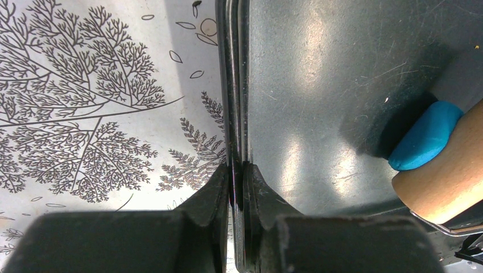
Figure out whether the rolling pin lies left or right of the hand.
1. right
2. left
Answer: 1. right
